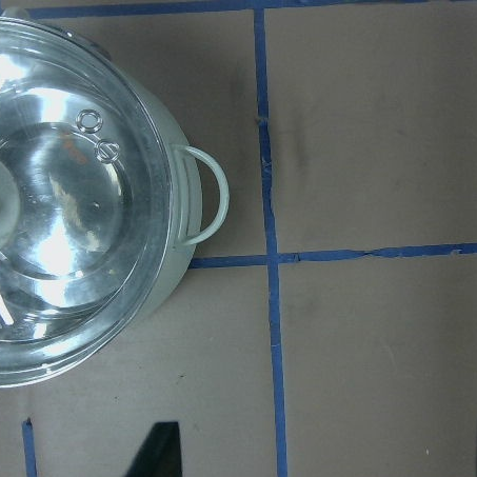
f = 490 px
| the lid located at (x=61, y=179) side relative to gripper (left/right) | Left. |
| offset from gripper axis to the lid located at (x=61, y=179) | Left by 20.0 cm, up by 9.6 cm. |
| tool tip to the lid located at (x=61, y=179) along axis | 25.0 cm. |
